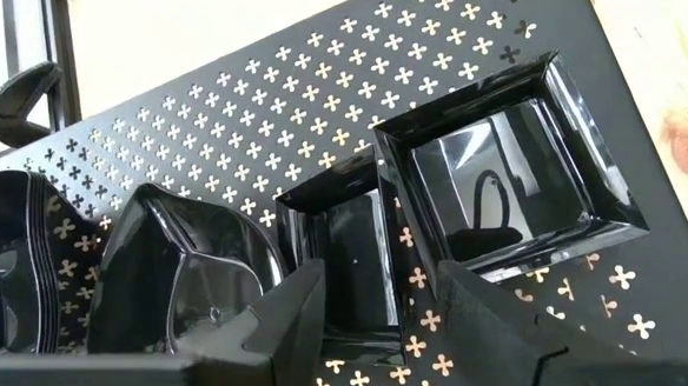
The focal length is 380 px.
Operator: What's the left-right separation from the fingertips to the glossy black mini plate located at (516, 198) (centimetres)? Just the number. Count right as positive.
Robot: 4.6
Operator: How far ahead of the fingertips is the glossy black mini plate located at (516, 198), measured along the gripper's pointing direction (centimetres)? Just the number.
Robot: 2.8
